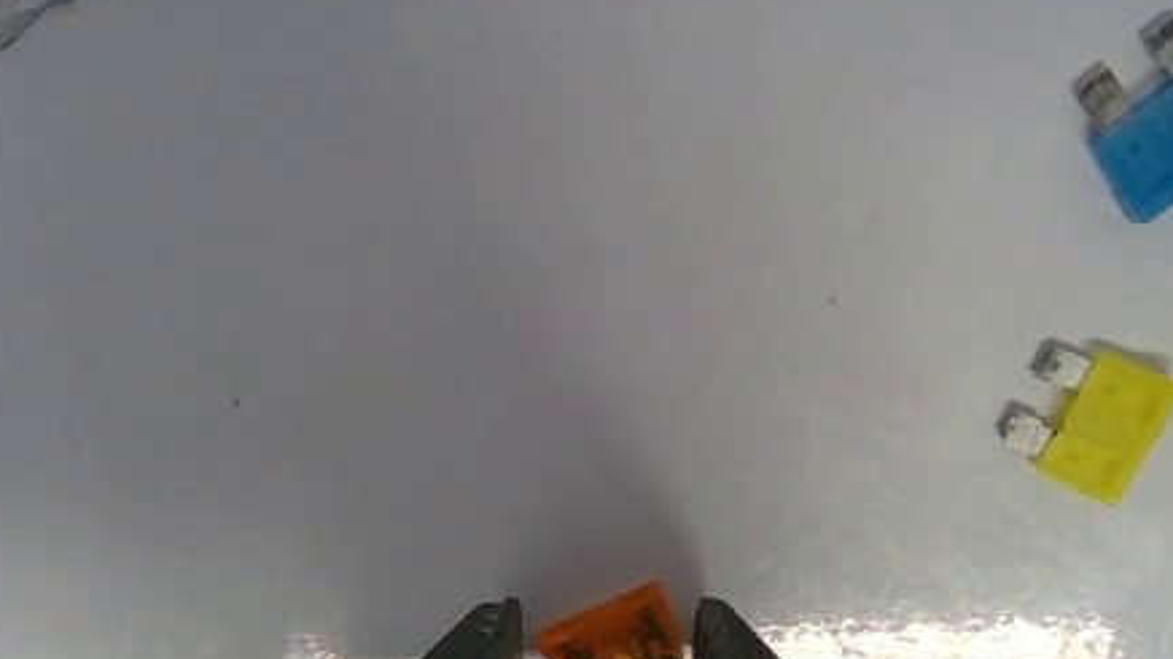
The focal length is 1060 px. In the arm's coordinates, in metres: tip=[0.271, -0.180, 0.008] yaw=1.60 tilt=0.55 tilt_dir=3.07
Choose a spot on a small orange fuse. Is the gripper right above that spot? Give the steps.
Small orange fuse: at (614, 654)
Going straight down, the gripper lands at: (560, 612)
Error right in the image ≈ 0.007 m
Error up in the image ≈ -0.006 m
Image right, in the arm's axes = (cos(yaw), sin(yaw)) = (cos(1.60), sin(1.60)) = (-0.029, 1.000)
Image up, in the arm's axes = (-sin(yaw), cos(yaw)) = (-1.000, -0.029)
Move = error right × image right + error up × image up = 0.007 × (-0.029, 1.000) + (-0.006) × (-1.000, -0.029) = (0.006, 0.007) m
Goal = tip + move = (0.271, -0.180) + (0.006, 0.007) = (0.277, -0.173) m
Distance to move = √(0.006² + 0.007²) = 0.009 m
Lined up (within 0.02 m)? 0.009 < 0.02, so yes
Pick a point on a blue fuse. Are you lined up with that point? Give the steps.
Blue fuse: at (1158, 146)
Going straight down, the gripper lands at: (560, 612)
Error right in the image ≈ 0.075 m
Error up in the image ≈ 0.063 m
Image right, in the arm's axes = (cos(yaw), sin(yaw)) = (cos(1.60), sin(1.60)) = (-0.029, 1.000)
Image up, in the arm's axes = (-sin(yaw), cos(yaw)) = (-1.000, -0.029)
Move = error right × image right + error up × image up = 0.075 × (-0.029, 1.000) + 0.063 × (-1.000, -0.029) = (-0.065, 0.073) m
Goal = tip + move = (0.271, -0.180) + (-0.065, 0.073) = (0.206, -0.107) m
Distance to move = √((-0.065)² + 0.073²) = 0.098 m
Lined up (within 0.02 m)? 0.098 ≥ 0.02, so no
